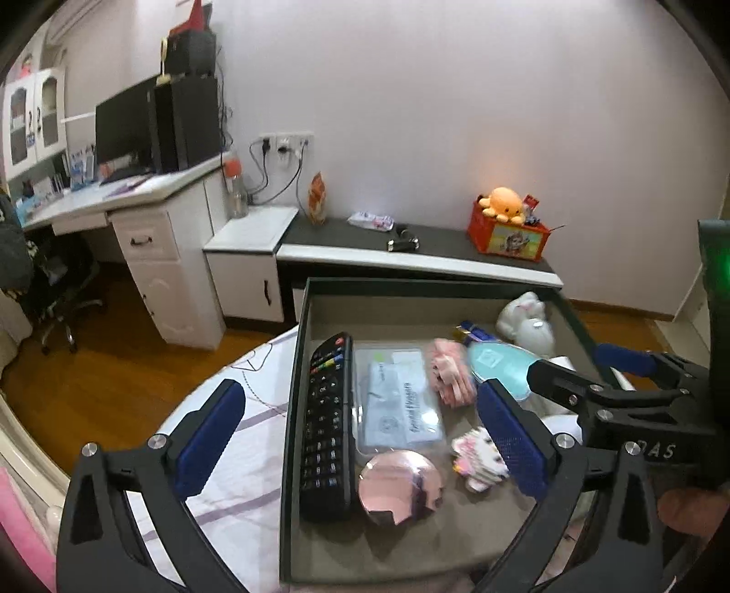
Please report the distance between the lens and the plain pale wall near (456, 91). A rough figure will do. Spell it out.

eight hundred fifty-five millimetres

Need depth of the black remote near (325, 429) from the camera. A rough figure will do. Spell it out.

one hundred sixty-nine millimetres

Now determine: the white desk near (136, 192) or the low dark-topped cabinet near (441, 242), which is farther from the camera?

the low dark-topped cabinet

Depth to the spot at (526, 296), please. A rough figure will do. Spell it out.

two hundred fifty-five millimetres

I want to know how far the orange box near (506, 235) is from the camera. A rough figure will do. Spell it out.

one thousand seventeen millimetres

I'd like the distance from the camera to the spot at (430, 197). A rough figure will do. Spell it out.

one thousand one hundred sixty-six millimetres

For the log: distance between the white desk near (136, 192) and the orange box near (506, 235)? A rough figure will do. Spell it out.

one thousand three hundred seventy-six millimetres

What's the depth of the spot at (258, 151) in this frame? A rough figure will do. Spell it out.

one thousand fifty-one millimetres

